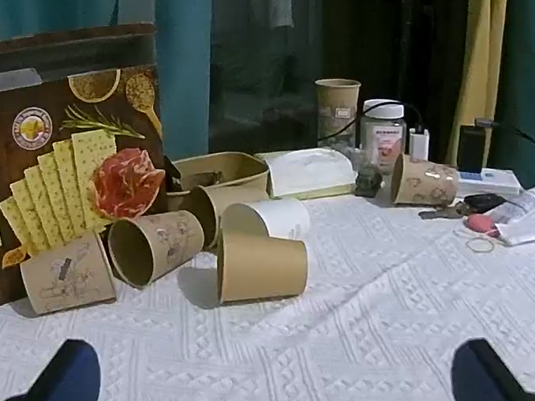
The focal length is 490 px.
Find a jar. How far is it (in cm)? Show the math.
Location: (382, 123)
Endpoints: (382, 99), (382, 174)
Apparent size = 174 - 99 = 75 px
Physical size ≈ 11.8 cm
Depth = focal length × physical size / apparent size = 490 × 11.8 / 75 = 77.1 cm
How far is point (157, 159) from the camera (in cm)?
51.4
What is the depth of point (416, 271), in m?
0.50
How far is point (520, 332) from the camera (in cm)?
39.6
